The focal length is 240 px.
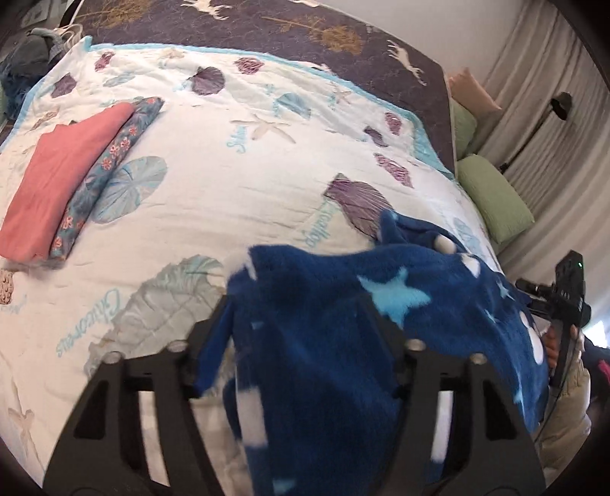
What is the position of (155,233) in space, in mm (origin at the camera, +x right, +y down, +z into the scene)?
(-120, -7, 178)

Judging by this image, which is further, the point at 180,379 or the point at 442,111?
the point at 442,111

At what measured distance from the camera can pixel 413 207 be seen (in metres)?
0.337

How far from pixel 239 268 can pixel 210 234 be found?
0.078 metres

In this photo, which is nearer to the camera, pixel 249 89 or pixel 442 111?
pixel 249 89

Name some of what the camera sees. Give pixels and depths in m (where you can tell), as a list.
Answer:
- dark blue fleece garment (324, 337): 0.112 m
- shell-print quilt (244, 160): 0.268 m
- folded coral garment (57, 176)

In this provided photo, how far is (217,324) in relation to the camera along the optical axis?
8.8 cm

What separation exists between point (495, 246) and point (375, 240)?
1067 mm

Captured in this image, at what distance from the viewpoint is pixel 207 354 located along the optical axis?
73mm

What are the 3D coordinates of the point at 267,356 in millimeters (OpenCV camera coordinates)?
(-12, 51, 95)

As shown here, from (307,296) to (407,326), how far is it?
71mm

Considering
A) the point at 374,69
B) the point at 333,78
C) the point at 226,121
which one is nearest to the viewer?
the point at 226,121

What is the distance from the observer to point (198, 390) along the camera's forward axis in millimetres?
60

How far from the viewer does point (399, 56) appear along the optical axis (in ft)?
2.613

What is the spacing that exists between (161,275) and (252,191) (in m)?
0.126

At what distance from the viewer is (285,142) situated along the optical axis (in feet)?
1.067

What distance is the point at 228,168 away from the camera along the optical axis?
0.825 feet

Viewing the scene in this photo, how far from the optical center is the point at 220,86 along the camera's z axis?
0.506 meters
